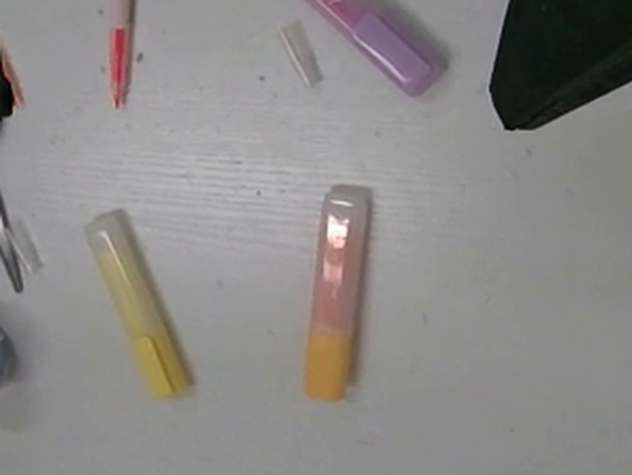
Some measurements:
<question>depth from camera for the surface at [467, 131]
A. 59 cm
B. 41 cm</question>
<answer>B. 41 cm</answer>
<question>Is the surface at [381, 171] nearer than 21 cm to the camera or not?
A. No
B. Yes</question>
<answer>A. No</answer>
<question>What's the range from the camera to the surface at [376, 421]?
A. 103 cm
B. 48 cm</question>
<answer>B. 48 cm</answer>
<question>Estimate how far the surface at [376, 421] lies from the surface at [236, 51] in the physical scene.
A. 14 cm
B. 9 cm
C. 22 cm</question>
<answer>C. 22 cm</answer>
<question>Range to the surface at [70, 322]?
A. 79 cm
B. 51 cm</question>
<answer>B. 51 cm</answer>
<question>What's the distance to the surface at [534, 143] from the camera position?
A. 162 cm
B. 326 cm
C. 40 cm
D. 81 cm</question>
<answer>C. 40 cm</answer>
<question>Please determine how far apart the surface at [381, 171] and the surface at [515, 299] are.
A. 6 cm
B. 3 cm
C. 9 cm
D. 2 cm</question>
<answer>C. 9 cm</answer>
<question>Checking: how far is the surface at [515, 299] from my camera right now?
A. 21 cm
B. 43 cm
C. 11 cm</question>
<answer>B. 43 cm</answer>
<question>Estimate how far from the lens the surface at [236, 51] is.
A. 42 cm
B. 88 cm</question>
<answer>A. 42 cm</answer>
